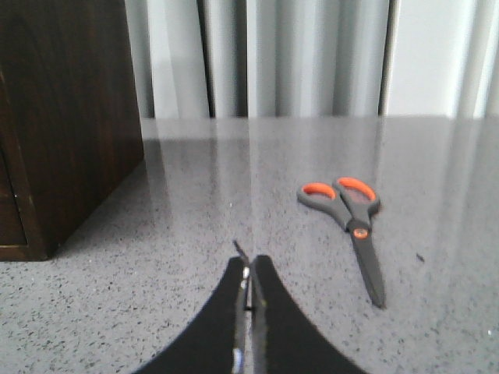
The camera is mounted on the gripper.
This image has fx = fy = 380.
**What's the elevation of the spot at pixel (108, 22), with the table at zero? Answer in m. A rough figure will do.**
Roughly 0.17 metres.

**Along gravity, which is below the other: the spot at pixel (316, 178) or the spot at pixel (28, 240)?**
The spot at pixel (316, 178).

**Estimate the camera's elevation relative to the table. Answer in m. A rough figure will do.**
Roughly 0.17 metres.

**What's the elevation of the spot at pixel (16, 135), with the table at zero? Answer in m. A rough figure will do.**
Roughly 0.10 metres.

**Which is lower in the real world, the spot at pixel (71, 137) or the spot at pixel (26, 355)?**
The spot at pixel (26, 355).

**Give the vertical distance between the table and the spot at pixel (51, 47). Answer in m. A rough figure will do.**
Roughly 0.16 metres.

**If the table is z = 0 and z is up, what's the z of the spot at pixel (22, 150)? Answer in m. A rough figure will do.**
Roughly 0.09 metres.

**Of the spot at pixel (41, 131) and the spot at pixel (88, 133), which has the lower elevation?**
The spot at pixel (88, 133).

